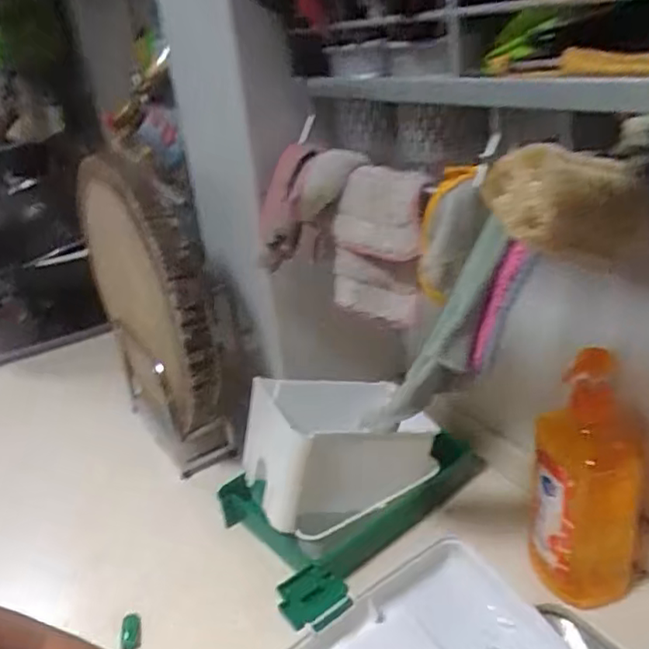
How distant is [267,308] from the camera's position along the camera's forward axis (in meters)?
0.97

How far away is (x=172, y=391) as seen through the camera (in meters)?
0.74

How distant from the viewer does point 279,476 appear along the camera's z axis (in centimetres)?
67.0

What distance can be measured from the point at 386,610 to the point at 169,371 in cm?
36.6

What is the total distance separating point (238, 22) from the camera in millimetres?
636

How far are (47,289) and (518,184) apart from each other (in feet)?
3.62

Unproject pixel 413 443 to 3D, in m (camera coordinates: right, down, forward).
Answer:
(0.097, 0.130, 0.664)

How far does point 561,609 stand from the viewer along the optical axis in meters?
0.58

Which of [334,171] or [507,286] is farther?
[334,171]

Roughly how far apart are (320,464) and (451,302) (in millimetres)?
266

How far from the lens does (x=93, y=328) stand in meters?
1.15

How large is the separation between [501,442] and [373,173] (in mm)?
390

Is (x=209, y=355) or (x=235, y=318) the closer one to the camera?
(x=209, y=355)

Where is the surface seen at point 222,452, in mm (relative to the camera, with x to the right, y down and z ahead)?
(-141, 176, 841)

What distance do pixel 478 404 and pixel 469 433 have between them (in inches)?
1.97

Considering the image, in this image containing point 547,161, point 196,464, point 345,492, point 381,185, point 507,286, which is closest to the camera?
point 547,161

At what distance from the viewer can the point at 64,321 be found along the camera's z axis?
1.24 meters

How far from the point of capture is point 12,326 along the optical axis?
4.446 ft

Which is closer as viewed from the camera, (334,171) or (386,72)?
(386,72)

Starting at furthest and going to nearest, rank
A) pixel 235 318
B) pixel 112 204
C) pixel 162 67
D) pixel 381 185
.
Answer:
pixel 235 318 > pixel 162 67 > pixel 112 204 > pixel 381 185

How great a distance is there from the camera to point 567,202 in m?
0.34

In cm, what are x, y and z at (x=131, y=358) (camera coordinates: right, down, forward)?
(-29.0, 5.1, 91.9)

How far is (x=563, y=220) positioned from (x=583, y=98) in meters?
0.10
